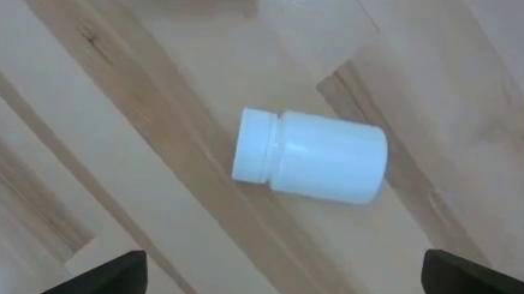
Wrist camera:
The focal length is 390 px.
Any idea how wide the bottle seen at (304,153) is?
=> ~4 centimetres.
